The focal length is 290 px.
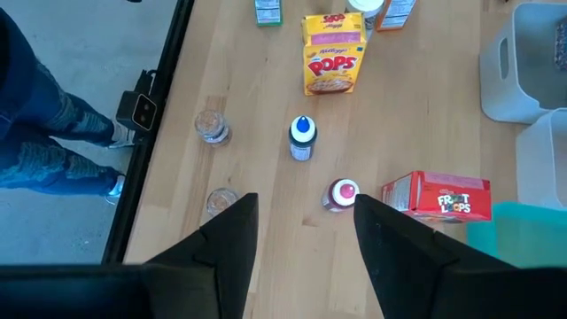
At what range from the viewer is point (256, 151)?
42.1 centimetres

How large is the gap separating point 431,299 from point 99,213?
4.804 feet

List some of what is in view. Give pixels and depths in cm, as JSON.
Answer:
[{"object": "blue-capped bottle", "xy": [302, 137], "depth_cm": 32.5}, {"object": "red-capped bottle", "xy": [342, 194], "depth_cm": 30.3}]

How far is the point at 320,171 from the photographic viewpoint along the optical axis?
16.10 inches

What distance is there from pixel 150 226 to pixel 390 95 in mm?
399

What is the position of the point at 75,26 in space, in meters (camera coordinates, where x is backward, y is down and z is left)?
(-1.520, -0.703, 1.103)

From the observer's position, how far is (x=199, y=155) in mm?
425

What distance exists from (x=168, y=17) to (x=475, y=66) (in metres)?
1.512

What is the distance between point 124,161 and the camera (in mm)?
1345

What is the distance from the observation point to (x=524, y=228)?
0.375 metres

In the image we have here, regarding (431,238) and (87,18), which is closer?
(431,238)

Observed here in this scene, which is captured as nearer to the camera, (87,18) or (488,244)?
(488,244)

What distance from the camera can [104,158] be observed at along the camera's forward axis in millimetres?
1357

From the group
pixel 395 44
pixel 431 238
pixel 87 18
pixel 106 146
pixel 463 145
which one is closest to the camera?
pixel 431 238

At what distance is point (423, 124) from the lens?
41.7 centimetres

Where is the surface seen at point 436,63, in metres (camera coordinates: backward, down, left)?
(-0.439, -0.145, -0.238)

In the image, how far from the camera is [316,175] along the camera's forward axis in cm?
40.8

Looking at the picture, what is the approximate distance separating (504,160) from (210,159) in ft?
1.367
